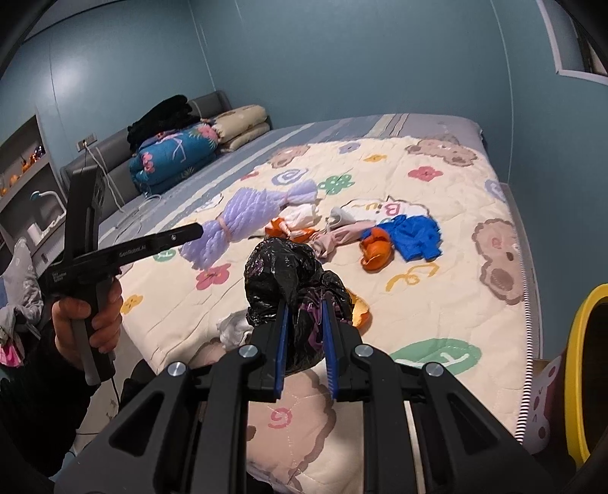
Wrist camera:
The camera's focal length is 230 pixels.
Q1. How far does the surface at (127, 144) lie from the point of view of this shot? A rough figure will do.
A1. About 137 centimeters

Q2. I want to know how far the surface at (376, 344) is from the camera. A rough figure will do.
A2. About 23 centimeters

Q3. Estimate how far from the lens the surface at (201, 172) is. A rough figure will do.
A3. About 141 centimeters

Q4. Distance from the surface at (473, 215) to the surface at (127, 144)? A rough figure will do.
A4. About 219 centimeters

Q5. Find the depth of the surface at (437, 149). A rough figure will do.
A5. About 56 centimeters

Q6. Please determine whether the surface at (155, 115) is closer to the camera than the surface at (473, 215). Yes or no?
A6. No

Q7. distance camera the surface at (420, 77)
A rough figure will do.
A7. About 113 centimeters

